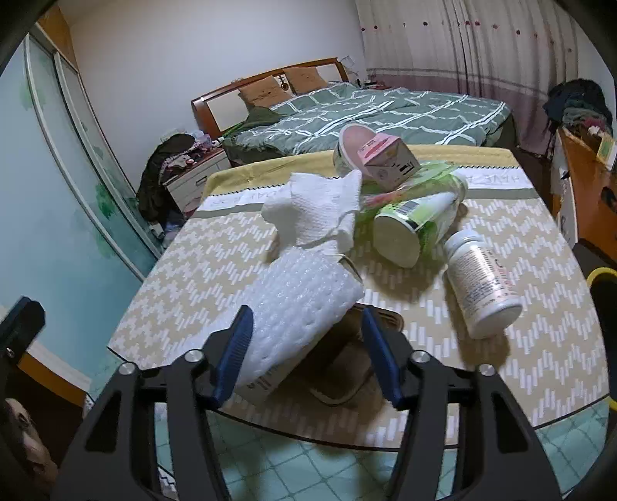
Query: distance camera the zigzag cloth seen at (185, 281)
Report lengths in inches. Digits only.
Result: 11
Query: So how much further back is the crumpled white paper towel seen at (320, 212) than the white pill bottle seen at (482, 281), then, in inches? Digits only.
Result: 4
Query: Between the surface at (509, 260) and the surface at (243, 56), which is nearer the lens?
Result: surface at (509, 260)
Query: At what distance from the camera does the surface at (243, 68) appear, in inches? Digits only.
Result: 73
